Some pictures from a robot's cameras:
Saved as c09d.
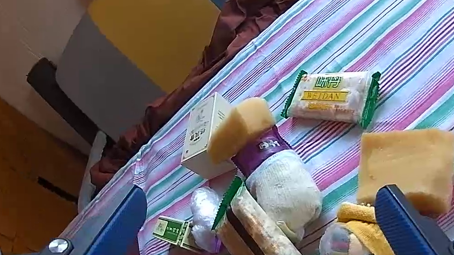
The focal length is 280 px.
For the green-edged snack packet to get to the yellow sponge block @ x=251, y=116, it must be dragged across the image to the left.
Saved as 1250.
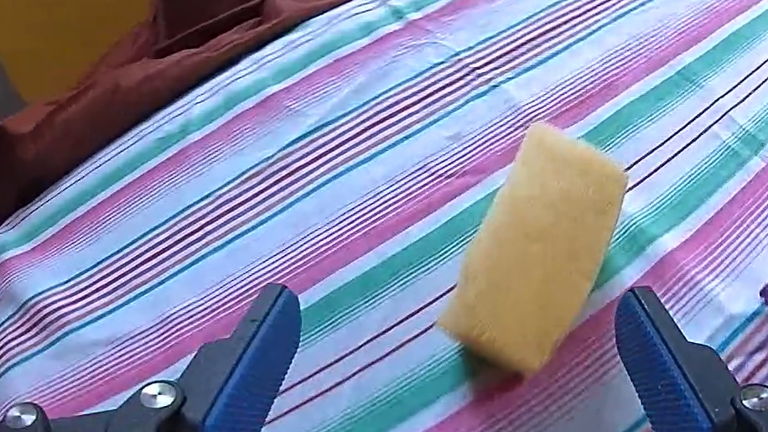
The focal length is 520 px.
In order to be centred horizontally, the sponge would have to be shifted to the left.
